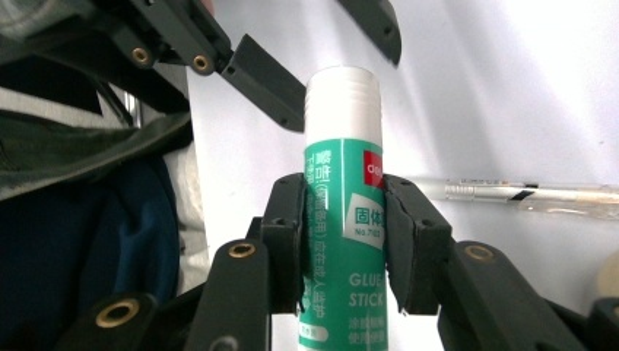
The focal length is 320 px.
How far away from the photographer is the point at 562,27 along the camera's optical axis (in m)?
0.172

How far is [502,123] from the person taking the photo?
0.578 feet

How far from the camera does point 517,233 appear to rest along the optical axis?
16.4 centimetres

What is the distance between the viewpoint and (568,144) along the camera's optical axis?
0.162 m

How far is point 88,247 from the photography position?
0.358 meters

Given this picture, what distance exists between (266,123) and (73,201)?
0.915ft

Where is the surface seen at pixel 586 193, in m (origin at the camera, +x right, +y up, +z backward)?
(0.132, -0.009, -0.150)

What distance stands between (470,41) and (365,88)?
14.6cm

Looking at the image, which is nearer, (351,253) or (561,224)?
(351,253)

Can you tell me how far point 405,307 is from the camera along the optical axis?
72 mm

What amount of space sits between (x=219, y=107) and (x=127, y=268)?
21.0cm

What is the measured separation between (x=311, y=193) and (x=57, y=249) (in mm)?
378

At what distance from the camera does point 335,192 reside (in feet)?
0.267

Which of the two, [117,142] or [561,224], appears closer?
[561,224]

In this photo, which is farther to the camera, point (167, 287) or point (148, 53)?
point (167, 287)

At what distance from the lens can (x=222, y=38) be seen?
4.58 inches

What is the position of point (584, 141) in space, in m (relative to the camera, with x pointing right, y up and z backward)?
(0.139, 0.017, -0.159)
